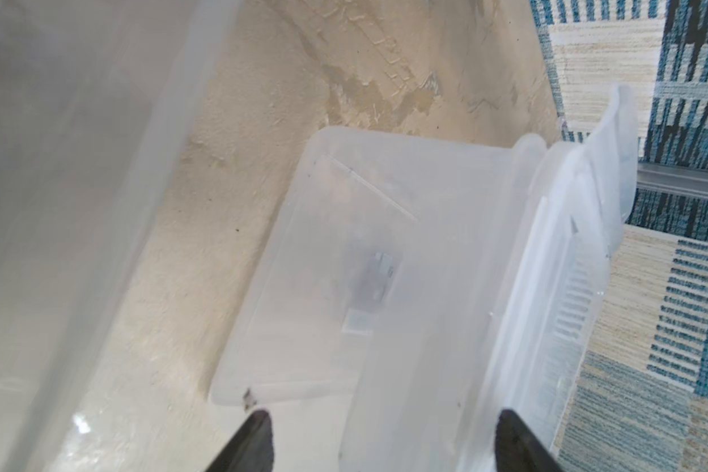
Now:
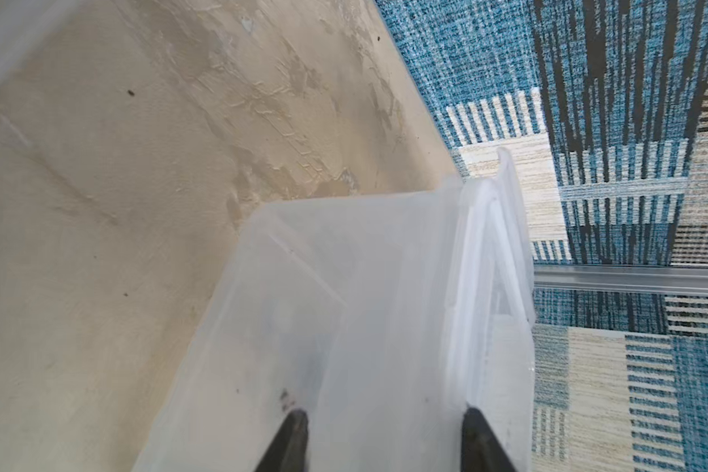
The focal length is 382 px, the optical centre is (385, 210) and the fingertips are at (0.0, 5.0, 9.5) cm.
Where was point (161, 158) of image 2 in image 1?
[259, 91]
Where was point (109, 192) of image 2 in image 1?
[217, 135]
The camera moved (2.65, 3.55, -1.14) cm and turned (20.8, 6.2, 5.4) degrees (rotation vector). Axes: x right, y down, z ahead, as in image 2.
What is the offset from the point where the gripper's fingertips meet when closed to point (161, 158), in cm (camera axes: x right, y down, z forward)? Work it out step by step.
Same point in image 1: (259, 91)
Lens distortion: small
With the camera's turn undone = (259, 91) rotated by (-20.8, -6.2, -5.4) degrees = (213, 246)
Shift in y = 246 - 158 = 88 px
Pixels from centre = 246 - 210 = 36 px
Depth = (focal length * move down - pixels from centre * move ahead) / shift = (382 * 3.55 - 36 * (-1.14)) / 88 = (1356.1 - (-41.04)) / 88 = 1397.14 / 88 = 15.9 cm
Right of the camera: about -9.3 cm
Down from the camera: about -2.0 cm
Offset = (right, down, depth) - fingertips = (-9.3, -2.0, 15.9) - (0.0, 5.0, 9.5) = (-9.3, -7.0, 6.4) cm
Would closing now pinch that exact spot? no
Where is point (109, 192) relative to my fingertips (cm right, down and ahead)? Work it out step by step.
Same point in image 1: (217, 135)
Lens distortion: small
With the camera's turn undone = (217, 135) rotated by (-20.8, -6.2, -5.4) degrees = (164, 294)
Shift in y = 294 - 192 = 102 px
Pixels from centre = 294 - 210 = 84 px
Depth = (focal length * move down - pixels from centre * move ahead) / shift = (382 * 3.55 - 84 * (-1.14)) / 102 = (1356.1 - (-95.76)) / 102 = 1451.86 / 102 = 14.2 cm
Right of the camera = (x - centre x) * depth / focal length = (109 - 385) * 14.2 / 382 = -10.3 cm
Down from the camera = (y - centre y) * depth / focal length = (192 - 210) * 14.2 / 382 = -0.7 cm
Offset = (right, down, depth) - fingertips = (-10.3, -0.7, 14.2) - (0.0, 5.0, 9.5) = (-10.3, -5.7, 4.7) cm
Would closing now pinch that exact spot? no
